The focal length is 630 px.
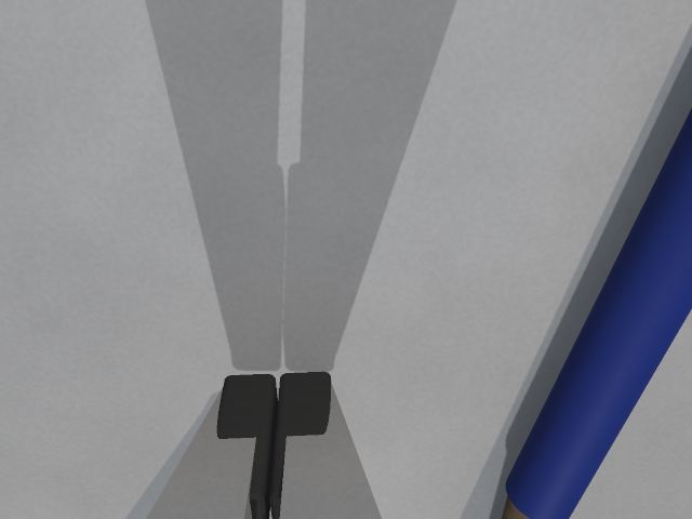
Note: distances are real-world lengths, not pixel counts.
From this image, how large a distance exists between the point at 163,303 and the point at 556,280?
64 millimetres

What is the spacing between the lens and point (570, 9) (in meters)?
0.08

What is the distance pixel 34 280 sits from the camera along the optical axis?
3.95 inches

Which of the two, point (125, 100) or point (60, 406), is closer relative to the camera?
point (125, 100)

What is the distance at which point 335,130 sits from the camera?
89mm

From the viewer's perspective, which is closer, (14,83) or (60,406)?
(14,83)

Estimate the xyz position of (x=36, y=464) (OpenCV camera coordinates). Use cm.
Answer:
(-5.9, 3.9, 11.9)

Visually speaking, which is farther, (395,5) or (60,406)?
(60,406)

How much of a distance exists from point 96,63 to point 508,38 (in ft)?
0.18

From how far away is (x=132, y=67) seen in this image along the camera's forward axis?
8.5 cm

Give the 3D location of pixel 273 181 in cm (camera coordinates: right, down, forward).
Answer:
(-1.1, -1.2, 9.2)

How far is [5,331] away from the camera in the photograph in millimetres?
105

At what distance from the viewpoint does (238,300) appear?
0.334 ft

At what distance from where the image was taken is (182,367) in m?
0.11

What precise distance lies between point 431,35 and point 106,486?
101 mm

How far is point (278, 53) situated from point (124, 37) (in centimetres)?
2.0

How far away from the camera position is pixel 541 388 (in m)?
0.11
